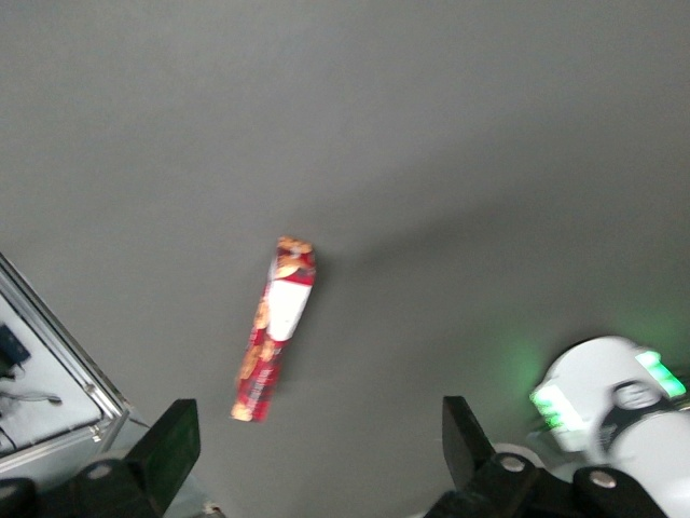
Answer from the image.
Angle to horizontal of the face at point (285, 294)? 7 degrees
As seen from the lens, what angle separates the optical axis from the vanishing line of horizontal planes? 66 degrees
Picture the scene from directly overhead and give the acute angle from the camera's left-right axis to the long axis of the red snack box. 70 degrees
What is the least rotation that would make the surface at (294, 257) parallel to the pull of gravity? 2 degrees
